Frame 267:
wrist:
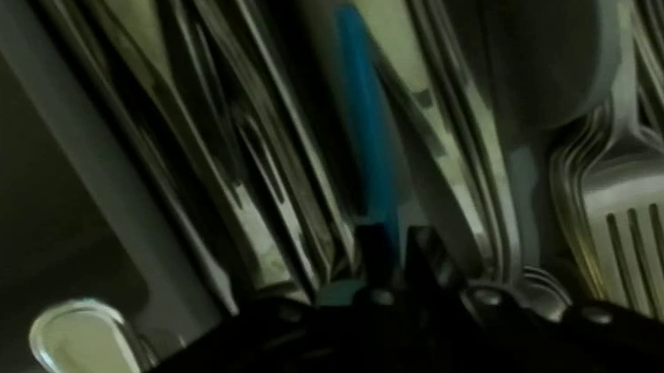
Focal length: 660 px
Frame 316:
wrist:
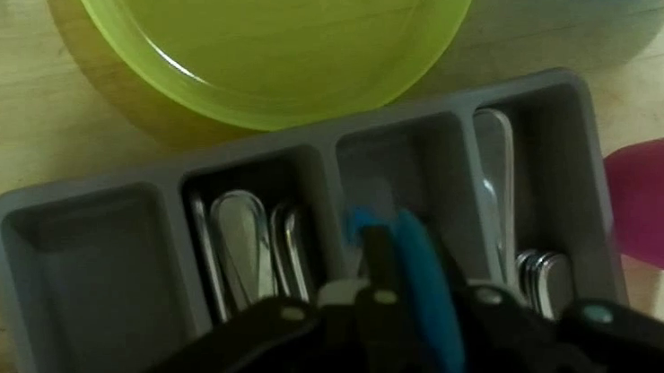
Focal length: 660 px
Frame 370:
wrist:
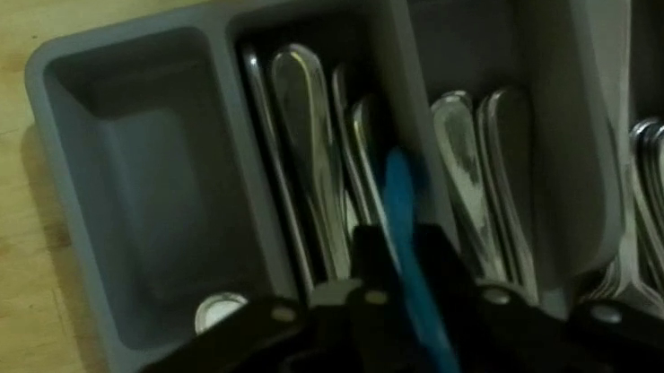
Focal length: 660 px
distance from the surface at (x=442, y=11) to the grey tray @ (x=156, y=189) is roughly 14 cm
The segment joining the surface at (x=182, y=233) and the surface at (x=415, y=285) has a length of 16 cm.
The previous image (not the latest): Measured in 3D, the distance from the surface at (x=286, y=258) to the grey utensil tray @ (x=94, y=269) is 8 cm.
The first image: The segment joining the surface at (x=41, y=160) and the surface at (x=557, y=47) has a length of 14 cm.
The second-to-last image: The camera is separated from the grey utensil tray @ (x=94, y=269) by 28 cm.
